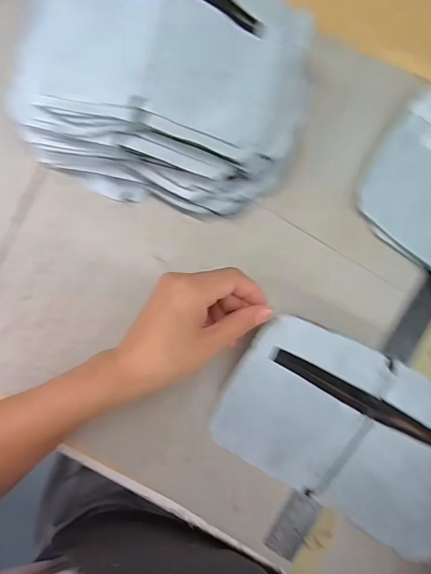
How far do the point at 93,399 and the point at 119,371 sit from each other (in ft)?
0.098

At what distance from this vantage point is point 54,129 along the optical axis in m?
0.311

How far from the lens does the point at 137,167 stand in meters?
0.330

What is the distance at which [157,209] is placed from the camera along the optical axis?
36.3 centimetres

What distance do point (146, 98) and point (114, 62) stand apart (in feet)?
0.130

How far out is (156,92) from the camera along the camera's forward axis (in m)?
0.293

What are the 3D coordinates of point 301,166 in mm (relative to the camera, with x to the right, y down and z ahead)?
(76, -108, 377)

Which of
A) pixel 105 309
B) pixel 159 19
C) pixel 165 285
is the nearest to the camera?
pixel 165 285

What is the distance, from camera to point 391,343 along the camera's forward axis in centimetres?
35.5

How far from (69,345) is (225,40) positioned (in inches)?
10.86

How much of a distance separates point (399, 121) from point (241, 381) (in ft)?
0.892

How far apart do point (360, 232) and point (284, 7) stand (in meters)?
0.190

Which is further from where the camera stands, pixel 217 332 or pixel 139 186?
pixel 139 186

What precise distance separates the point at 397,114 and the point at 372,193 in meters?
0.070

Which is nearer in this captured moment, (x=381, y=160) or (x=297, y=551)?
(x=297, y=551)

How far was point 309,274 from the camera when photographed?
0.363 m

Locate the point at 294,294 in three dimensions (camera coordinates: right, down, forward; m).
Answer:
(0.071, 0.011, 0.364)

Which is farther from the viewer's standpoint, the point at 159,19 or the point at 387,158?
the point at 387,158

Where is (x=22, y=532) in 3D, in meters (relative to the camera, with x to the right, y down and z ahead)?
(-0.240, 0.307, 0.412)

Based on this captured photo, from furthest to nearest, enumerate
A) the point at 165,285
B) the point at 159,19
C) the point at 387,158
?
1. the point at 387,158
2. the point at 159,19
3. the point at 165,285

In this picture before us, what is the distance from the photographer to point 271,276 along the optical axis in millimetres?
367

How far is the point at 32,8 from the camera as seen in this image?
0.305 m

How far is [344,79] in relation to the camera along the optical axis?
0.375 meters
